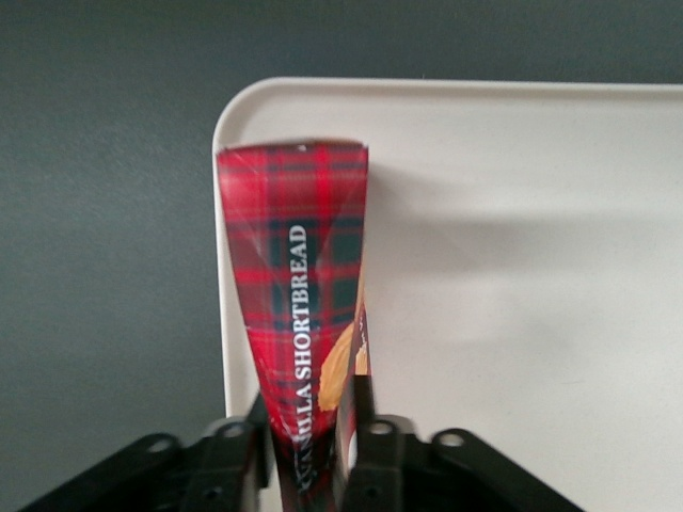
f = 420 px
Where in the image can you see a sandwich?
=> not in frame
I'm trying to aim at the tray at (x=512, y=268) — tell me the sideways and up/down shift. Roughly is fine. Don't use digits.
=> ten centimetres to the right, four centimetres up
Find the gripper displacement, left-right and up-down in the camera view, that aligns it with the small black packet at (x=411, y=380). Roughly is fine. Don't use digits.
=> not found
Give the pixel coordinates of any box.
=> (x=294, y=277)
